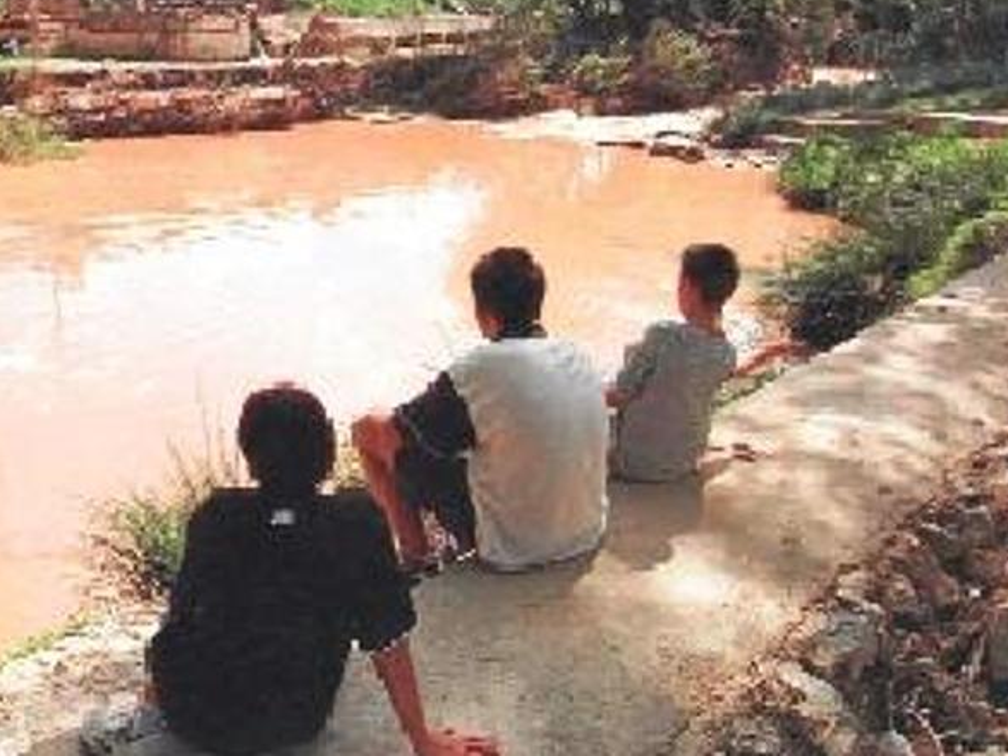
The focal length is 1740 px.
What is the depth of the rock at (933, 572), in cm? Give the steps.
Endpoints: (904, 535), (959, 601)
Physical size ≈ 27.4 cm
Size in pixels = √((959 - 904)² + (601 - 535)²) = 86 px
Distance from the camera = focal length · physical size / size in pixels = 1740 · 27.4 / 86 = 554.4 cm
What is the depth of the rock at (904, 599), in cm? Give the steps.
Endpoints: (875, 599), (931, 599)
Physical size ≈ 17.3 cm
Size in pixels = 931 - 875 = 56 px
Distance from the camera = focal length · physical size / size in pixels = 1740 · 17.3 / 56 = 537.5 cm
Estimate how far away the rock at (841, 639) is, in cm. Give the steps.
Endpoints: (803, 643), (881, 643)
Physical size ≈ 22.3 cm
Size in pixels = 881 - 803 = 78 px
Distance from the camera = focal length · physical size / size in pixels = 1740 · 22.3 / 78 = 497.5 cm
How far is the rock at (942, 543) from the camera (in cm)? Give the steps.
Endpoints: (920, 525), (961, 556)
Physical size ≈ 17.2 cm
Size in pixels = √((961 - 920)² + (556 - 525)²) = 51 px
Distance from the camera = focal length · physical size / size in pixels = 1740 · 17.2 / 51 = 586.8 cm
